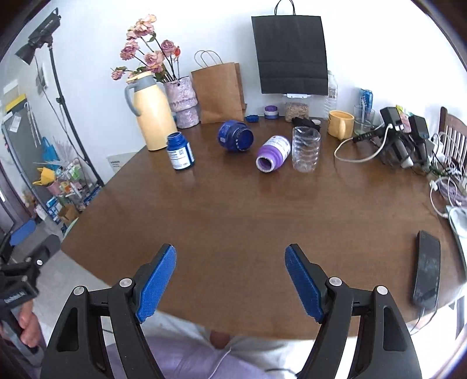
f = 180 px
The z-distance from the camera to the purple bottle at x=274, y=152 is 37.8 centimetres.
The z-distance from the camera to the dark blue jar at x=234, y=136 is 45.3 centimetres.
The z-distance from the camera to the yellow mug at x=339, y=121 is 45.7 centimetres.
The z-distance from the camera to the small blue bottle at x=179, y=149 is 44.3 centimetres.
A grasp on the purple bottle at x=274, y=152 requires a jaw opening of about 6.2 centimetres.
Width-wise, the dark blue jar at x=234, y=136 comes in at 9.8 centimetres.
